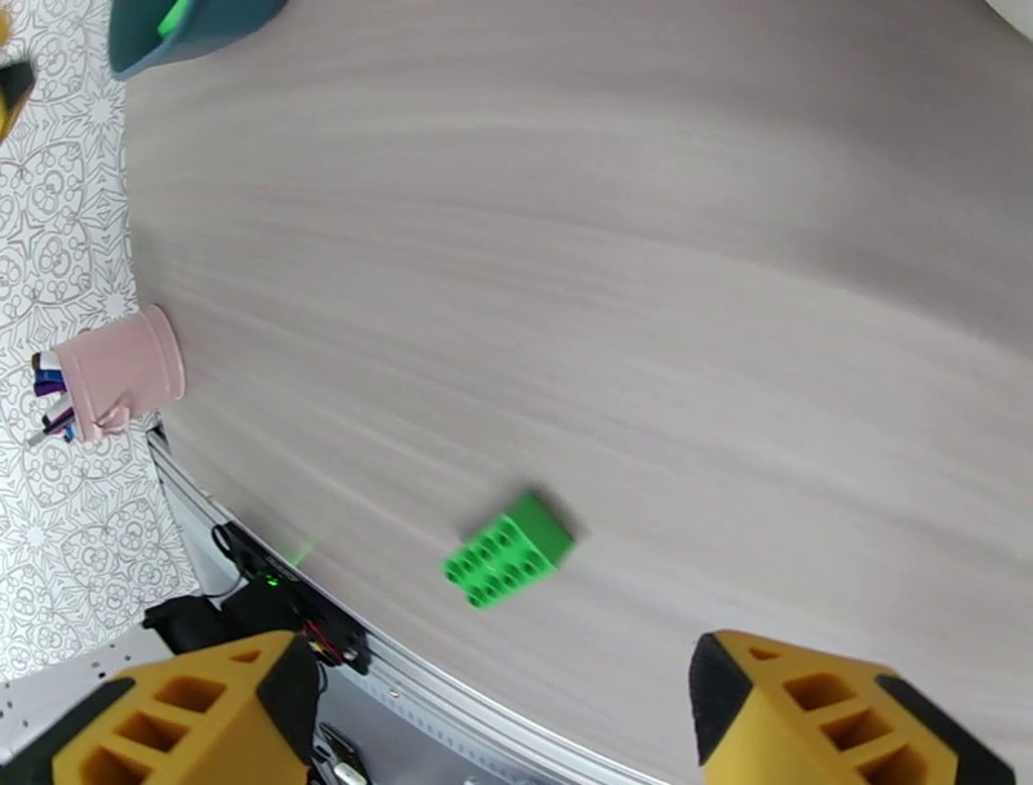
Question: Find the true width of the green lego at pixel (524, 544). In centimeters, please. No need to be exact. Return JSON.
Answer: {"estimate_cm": 3}

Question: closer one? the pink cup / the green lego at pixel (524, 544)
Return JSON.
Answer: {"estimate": "green lego"}

